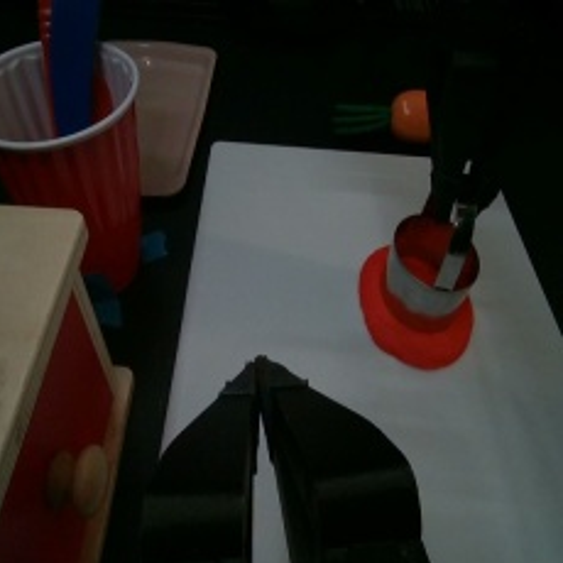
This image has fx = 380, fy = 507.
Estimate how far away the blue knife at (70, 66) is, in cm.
21.6
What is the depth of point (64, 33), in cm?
22.3
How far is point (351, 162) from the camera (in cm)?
36.0
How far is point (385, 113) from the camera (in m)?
0.369
